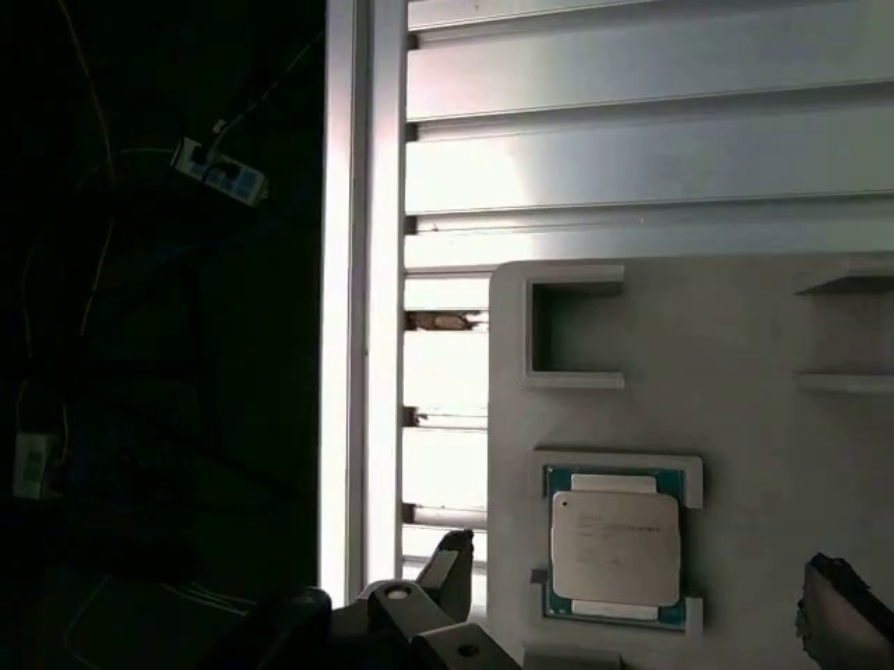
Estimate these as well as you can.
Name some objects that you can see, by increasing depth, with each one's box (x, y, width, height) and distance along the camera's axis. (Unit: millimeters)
gray plastic tray: [488, 257, 406, 413]; 186 mm
silver CPU processor: [550, 490, 132, 117]; 190 mm
white power strip: [172, 138, 96, 69]; 1087 mm

